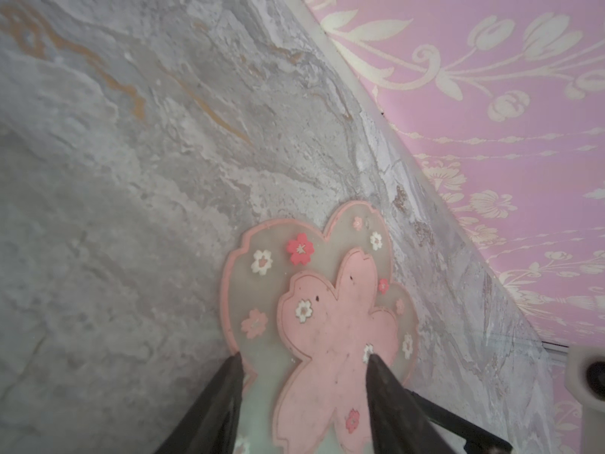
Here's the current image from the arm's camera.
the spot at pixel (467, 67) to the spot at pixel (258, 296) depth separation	59 mm
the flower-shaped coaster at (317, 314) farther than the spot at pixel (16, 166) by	61 mm
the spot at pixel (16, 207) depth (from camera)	65 mm
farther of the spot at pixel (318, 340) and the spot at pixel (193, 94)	the spot at pixel (318, 340)
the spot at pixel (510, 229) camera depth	294 mm
